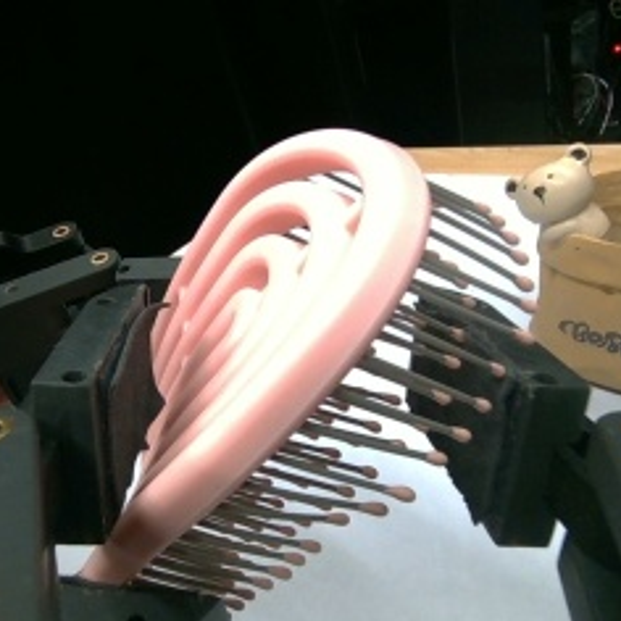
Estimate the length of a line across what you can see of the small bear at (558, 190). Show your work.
Actual size ≈ 3.0 cm
Opposite edges: (545, 166), (581, 233)
Size in the image = sqrt((581 - 545)^2 + (233 - 166)^2) = 76 px
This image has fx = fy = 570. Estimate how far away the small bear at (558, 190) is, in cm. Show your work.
Distance = focal length * actual size / size in the image = 570 * 3.0 / 76 = 22.5 cm
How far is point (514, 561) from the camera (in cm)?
20.5
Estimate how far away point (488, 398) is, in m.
0.077
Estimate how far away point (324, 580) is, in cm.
22.5
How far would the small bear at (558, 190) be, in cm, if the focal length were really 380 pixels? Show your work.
Distance = focal length * actual size / size in the image = 380 * 3.0 / 76 = 15.0 cm
